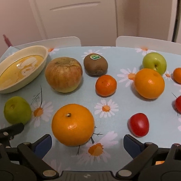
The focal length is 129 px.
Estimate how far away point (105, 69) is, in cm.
25.8
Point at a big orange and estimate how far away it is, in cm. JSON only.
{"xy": [73, 125], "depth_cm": 16.0}
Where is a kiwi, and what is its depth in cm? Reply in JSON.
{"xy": [95, 64], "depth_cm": 25.1}
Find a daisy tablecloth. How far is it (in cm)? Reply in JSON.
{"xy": [119, 110], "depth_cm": 21.6}
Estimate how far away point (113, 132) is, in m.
0.194
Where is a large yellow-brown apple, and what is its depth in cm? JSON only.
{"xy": [63, 74], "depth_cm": 21.0}
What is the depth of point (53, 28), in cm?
115.9
